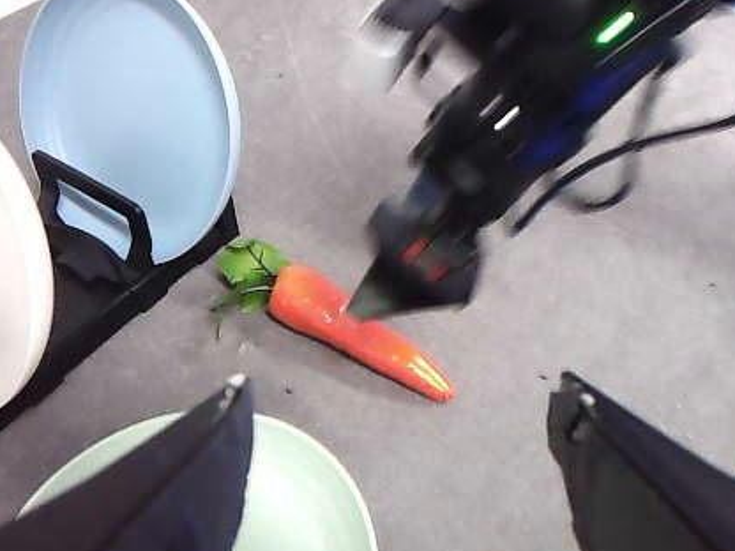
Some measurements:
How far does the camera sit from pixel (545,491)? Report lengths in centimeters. around 48.0 cm
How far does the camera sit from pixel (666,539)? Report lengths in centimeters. around 9.1 cm
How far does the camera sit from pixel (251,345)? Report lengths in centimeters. around 55.7 cm
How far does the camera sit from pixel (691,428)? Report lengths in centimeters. around 50.6 cm
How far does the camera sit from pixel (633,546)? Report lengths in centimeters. around 10.0 cm
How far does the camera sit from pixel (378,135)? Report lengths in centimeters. around 70.5 cm
